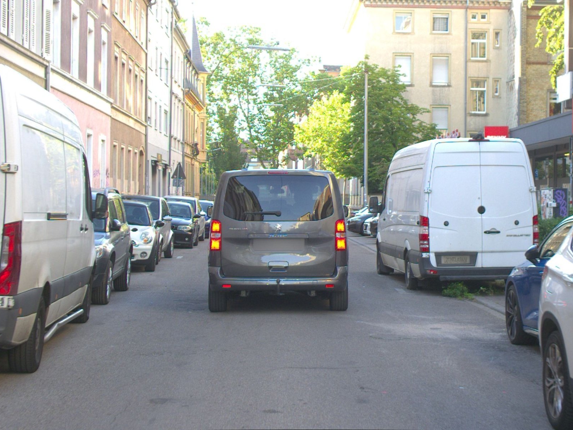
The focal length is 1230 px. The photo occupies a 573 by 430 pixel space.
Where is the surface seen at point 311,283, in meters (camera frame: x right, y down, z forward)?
(0.32, 0.85, 15.25)

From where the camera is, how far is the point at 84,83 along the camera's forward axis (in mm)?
37397

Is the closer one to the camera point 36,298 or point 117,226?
point 36,298

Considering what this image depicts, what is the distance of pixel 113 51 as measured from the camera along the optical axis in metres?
44.2

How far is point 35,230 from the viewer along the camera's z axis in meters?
9.87

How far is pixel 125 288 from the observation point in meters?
20.0

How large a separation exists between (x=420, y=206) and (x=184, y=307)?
5211 millimetres

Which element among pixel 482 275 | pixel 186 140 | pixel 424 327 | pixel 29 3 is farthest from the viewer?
pixel 186 140

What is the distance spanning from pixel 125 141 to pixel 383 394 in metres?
37.7

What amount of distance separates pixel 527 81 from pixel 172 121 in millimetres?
25971

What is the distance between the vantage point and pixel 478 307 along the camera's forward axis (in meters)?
17.4

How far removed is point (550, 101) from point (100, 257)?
223 feet

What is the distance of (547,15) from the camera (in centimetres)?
7942

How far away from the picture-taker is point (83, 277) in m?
13.2

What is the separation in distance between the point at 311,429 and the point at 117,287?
31.8 ft

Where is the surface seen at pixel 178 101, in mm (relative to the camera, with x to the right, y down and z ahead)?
(-6058, -6332, 68975)

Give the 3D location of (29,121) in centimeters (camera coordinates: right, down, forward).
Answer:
(-205, -74, 981)

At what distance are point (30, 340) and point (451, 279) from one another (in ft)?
33.6

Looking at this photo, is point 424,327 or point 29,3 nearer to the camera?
point 424,327

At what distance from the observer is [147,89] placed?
54.4 m

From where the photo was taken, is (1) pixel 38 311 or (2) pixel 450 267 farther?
(2) pixel 450 267

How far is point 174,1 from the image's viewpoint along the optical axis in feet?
215

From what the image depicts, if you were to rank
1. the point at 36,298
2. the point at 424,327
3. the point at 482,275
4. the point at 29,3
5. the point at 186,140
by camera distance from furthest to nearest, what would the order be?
1. the point at 186,140
2. the point at 29,3
3. the point at 482,275
4. the point at 424,327
5. the point at 36,298
